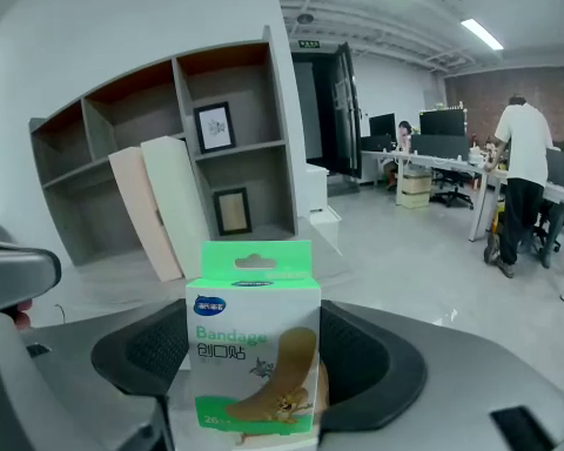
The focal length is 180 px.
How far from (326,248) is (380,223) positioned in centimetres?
187.8

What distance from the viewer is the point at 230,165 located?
0.551 m

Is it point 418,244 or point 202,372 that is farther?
point 418,244

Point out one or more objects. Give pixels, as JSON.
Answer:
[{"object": "standing person", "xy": [522, 183]}]

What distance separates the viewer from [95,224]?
0.503 meters

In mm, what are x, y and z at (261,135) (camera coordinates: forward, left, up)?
(533, 62, 291)

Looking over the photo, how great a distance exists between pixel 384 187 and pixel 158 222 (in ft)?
12.602

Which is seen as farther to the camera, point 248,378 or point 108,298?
point 108,298

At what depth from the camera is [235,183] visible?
1.896ft

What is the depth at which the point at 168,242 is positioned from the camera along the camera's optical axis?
0.365 m

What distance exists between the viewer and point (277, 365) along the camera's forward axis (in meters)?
0.080

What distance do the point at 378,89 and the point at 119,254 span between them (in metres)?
4.235

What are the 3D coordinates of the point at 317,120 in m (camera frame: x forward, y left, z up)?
(3.156, -0.741, 2.035)

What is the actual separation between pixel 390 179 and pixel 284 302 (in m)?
3.704

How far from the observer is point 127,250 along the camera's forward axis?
54.3 cm

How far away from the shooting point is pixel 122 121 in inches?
15.67

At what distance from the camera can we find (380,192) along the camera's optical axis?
3.093 m

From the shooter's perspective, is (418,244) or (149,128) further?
(418,244)
